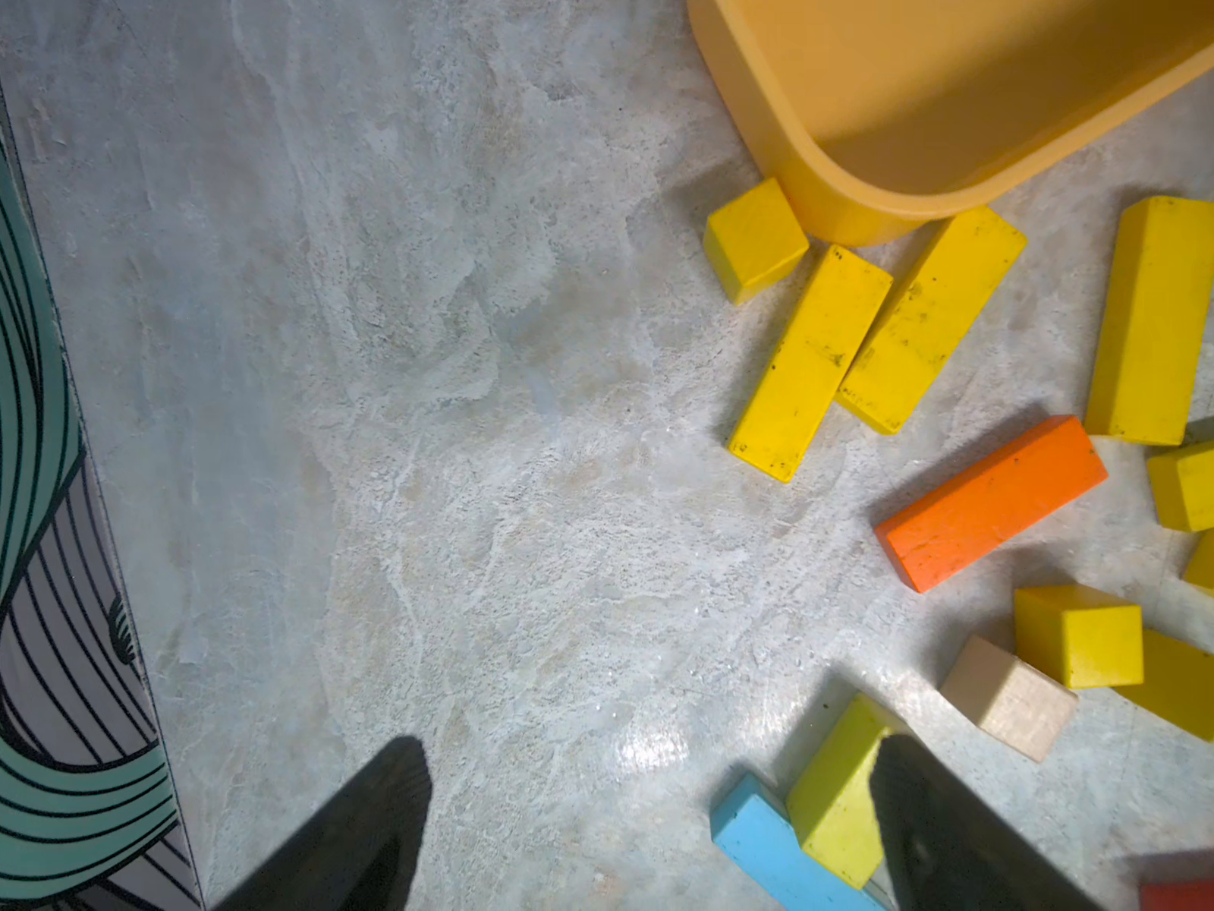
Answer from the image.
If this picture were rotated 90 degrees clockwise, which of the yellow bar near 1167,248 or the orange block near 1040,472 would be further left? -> The orange block.
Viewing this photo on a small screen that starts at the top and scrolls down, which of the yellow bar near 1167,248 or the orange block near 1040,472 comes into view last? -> The orange block.
